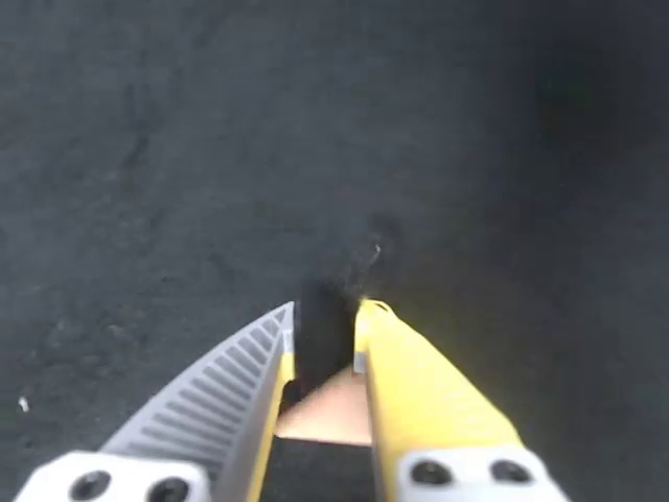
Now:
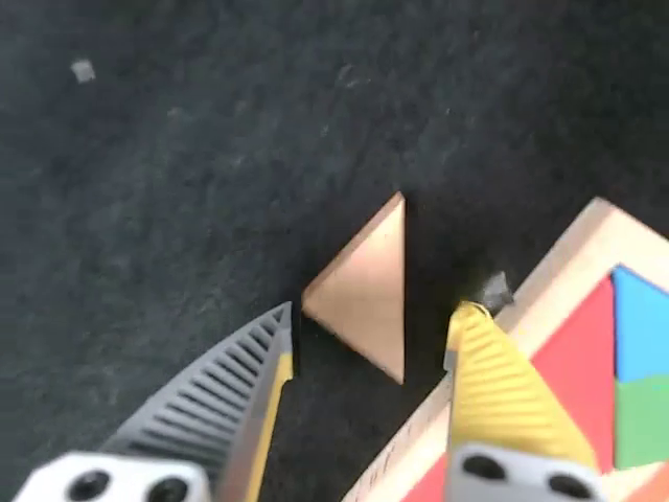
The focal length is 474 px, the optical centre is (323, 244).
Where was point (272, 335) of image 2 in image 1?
on the gripper
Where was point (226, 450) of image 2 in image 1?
on the gripper
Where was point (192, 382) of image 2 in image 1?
on the gripper
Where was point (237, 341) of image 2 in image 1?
on the gripper
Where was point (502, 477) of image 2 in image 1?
on the gripper
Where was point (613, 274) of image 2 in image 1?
out of view
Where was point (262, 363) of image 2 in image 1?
on the gripper
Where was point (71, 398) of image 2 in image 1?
out of view
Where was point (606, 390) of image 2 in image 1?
out of view
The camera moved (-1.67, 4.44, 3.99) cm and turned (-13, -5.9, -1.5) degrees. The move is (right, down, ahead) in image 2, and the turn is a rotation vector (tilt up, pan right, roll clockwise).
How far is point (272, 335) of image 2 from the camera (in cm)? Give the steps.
Same point in image 1: it moves with the camera, so can't triangulate
Depth ~ 11.2 cm
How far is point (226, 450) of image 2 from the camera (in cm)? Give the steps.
Same point in image 1: it moves with the camera, so can't triangulate
Depth ~ 8.1 cm
